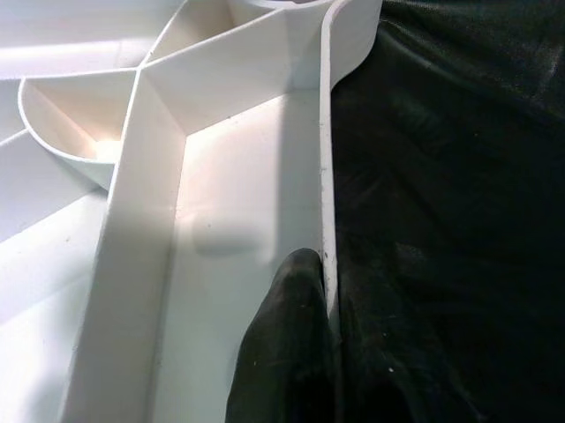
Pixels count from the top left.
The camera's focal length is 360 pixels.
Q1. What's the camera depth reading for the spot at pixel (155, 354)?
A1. ~11.1 centimeters

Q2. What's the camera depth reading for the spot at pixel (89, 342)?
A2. ~9.0 centimeters

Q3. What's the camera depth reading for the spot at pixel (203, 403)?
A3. ~10.1 centimeters

